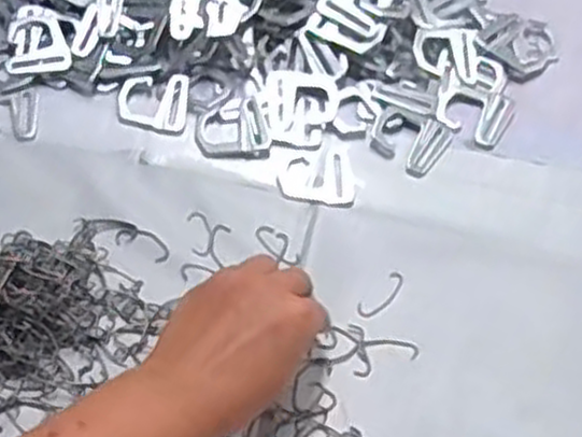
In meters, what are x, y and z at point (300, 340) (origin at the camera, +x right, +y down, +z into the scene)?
(0.004, 0.061, 0.413)

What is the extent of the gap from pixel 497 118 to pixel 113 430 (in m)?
0.390

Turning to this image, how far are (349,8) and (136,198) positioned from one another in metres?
0.216

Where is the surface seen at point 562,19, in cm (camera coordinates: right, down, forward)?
(21.0, -15.2, 70.0)

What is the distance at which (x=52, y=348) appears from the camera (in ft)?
1.609

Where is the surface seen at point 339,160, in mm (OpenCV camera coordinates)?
(32, -38, 602)

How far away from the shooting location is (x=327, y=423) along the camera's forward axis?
0.483 meters

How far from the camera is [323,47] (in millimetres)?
640

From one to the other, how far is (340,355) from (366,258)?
7.4cm

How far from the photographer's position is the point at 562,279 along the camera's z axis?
552 millimetres

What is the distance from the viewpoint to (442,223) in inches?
22.61

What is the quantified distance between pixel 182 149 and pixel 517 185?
236 millimetres

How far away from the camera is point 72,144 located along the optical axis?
1.955 ft

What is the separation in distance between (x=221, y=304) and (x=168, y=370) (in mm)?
44

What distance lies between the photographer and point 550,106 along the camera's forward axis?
64.8 centimetres

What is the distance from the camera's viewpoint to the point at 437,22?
0.668m

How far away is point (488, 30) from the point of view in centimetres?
67.8
